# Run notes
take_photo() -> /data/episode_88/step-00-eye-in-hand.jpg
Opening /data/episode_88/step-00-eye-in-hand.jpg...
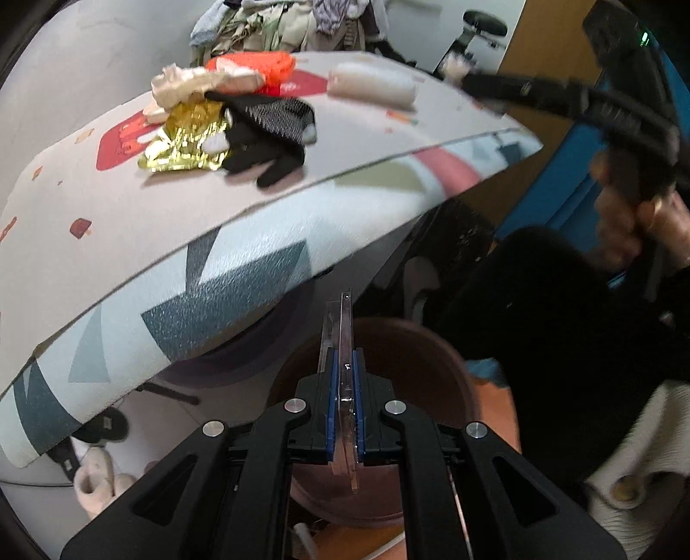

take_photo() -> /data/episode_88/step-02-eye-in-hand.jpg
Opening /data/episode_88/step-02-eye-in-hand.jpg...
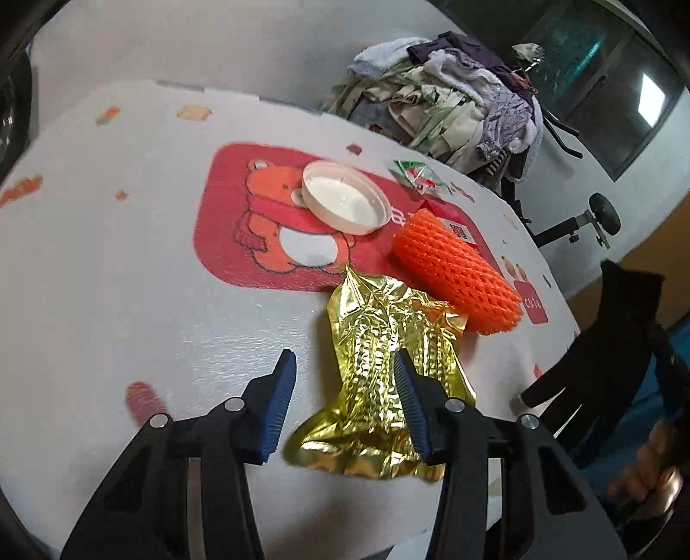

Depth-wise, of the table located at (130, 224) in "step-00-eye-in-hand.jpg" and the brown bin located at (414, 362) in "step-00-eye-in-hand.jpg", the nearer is the table.
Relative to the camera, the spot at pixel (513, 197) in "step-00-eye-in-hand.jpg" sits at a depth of 83.4 centimetres.
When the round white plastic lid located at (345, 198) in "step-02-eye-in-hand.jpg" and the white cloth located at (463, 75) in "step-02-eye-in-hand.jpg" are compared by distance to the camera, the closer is the round white plastic lid.
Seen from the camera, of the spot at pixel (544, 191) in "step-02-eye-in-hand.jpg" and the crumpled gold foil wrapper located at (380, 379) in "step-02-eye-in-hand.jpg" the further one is the spot at pixel (544, 191) in "step-02-eye-in-hand.jpg".
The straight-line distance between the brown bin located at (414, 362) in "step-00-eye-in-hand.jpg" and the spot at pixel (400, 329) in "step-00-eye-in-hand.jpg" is 7.7 centimetres.
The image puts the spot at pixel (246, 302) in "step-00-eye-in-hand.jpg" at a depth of 15.3 centimetres.
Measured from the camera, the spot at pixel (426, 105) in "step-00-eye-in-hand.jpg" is 34.2 centimetres away.
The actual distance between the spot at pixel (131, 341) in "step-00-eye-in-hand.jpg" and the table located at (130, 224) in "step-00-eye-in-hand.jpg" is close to 9.8 centimetres.
